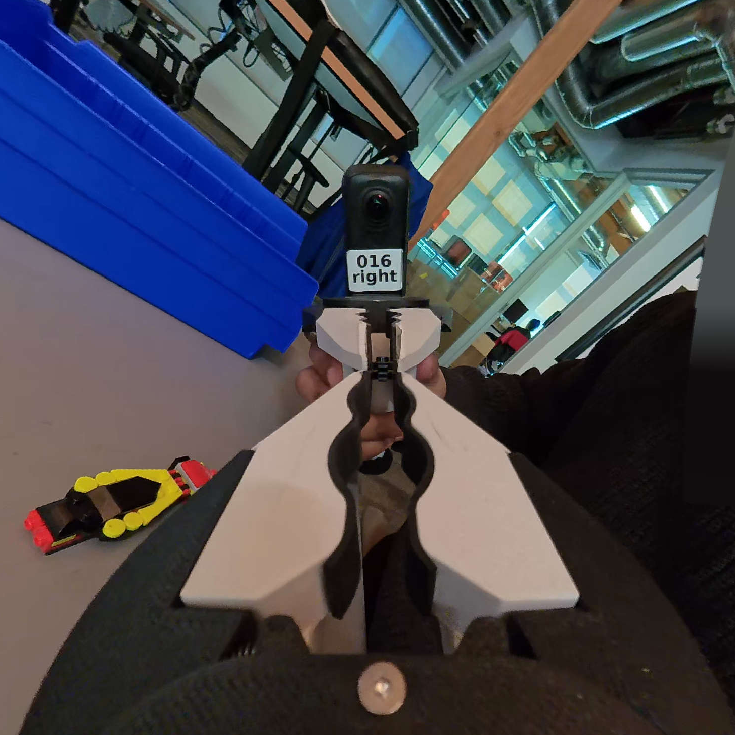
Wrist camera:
Between the surface at column 313, row 129 and the surface at column 663, row 375, the object deeper in the scene is the surface at column 313, row 129.
The estimated distance from the surface at column 663, row 375 to the surface at column 313, row 129 is 256.1 cm.
The direct distance between the surface at column 216, row 65 and the surface at column 200, row 157 works out to 634.4 cm.
The segment joining the surface at column 206, row 303 and the surface at column 611, row 510 has a length of 33.7 cm.
The photo places the surface at column 206, row 303 at a depth of 35.3 cm.
